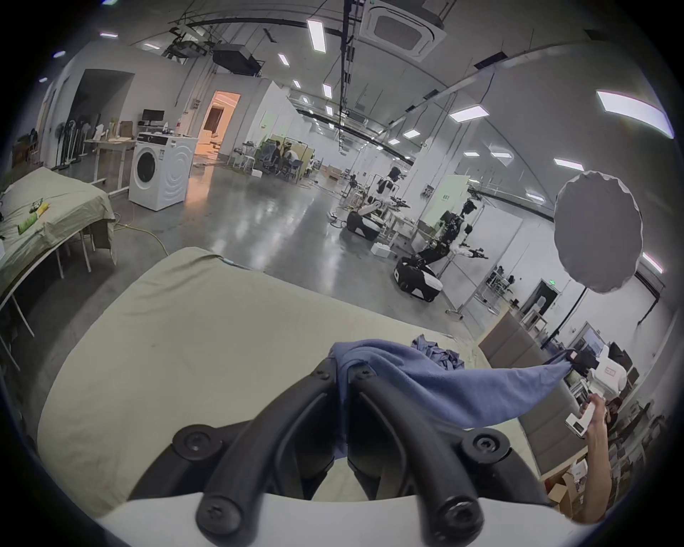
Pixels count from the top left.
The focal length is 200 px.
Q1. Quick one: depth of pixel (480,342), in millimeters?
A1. 1242 millimeters

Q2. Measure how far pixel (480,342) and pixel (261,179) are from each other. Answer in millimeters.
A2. 5807 millimeters

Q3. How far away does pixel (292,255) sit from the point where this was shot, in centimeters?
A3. 225.2 centimeters

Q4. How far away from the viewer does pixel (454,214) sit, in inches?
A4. 92.6 inches

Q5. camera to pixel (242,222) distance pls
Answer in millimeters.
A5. 2384 millimeters

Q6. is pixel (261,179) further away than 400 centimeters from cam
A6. yes

